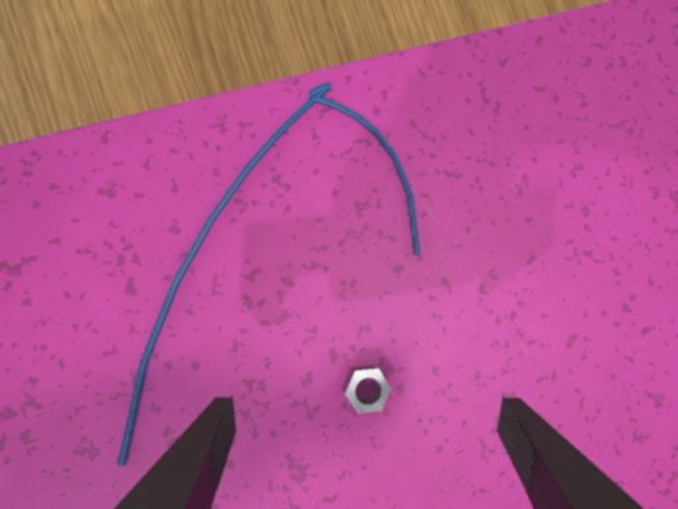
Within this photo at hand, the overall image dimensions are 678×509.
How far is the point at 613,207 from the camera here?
237mm

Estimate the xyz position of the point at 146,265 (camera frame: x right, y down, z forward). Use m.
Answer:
(-0.089, 0.005, 0.190)

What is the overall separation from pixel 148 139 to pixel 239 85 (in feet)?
2.24

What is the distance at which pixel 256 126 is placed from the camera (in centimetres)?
20.4

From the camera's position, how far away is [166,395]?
0.19 metres

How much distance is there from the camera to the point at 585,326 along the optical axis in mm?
228

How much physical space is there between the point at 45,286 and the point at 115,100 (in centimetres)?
71.7

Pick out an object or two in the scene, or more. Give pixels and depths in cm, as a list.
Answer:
- nut [378, 394]: 19.9 cm

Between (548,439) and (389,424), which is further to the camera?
(389,424)

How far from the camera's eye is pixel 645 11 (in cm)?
25.1

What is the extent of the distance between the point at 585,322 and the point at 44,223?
0.28 metres

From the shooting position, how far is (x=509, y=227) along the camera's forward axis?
225 mm

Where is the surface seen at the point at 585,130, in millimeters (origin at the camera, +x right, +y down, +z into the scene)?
(142, -71, 238)

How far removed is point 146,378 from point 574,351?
0.22m

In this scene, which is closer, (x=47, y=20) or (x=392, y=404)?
(x=392, y=404)

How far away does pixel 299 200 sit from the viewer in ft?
0.67

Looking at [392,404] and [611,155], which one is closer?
[392,404]

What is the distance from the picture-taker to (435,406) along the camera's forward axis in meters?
0.21
